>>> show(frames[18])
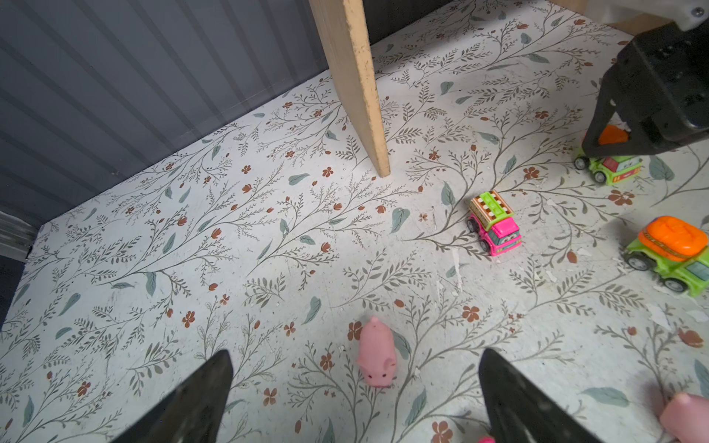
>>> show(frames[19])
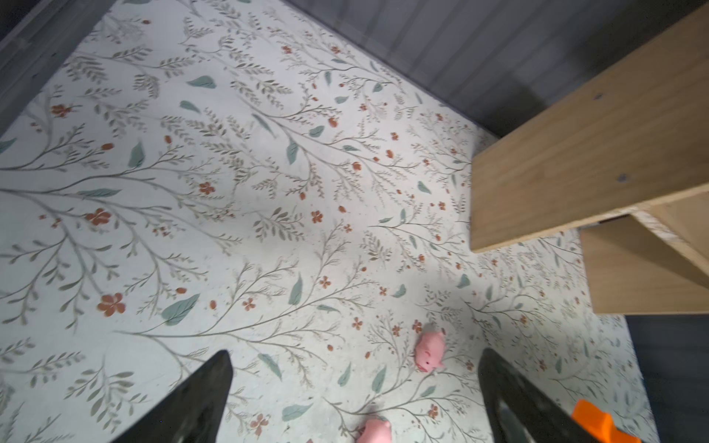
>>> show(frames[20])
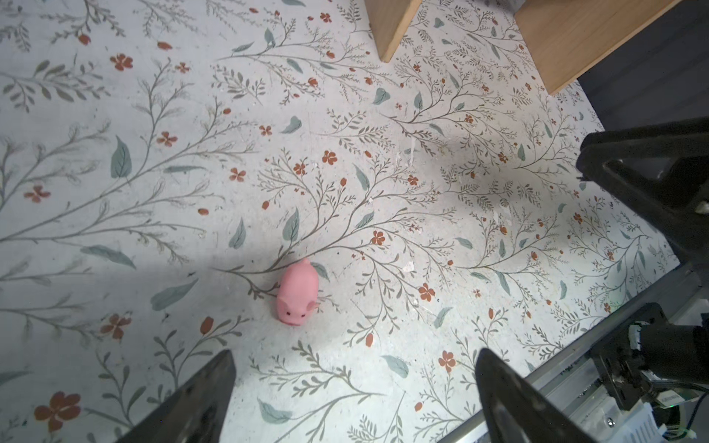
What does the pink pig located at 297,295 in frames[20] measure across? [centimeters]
approximately 3.0 cm
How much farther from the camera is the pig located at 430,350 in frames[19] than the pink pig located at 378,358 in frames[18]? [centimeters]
11.9 cm
